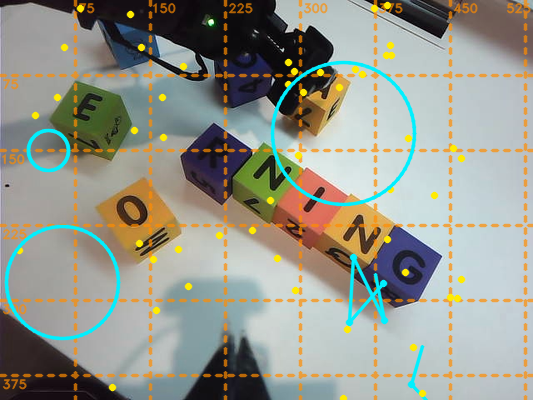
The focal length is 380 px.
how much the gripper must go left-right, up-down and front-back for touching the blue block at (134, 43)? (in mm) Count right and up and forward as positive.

(-154, 6, 393)

